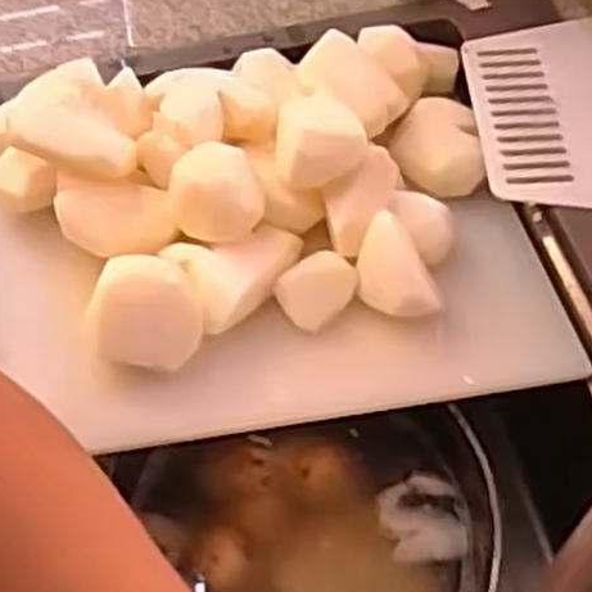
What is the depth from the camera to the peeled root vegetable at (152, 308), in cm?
59.0
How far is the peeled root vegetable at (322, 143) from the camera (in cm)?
63.5
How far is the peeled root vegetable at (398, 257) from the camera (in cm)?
62.2
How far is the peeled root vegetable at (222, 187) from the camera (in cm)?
61.7
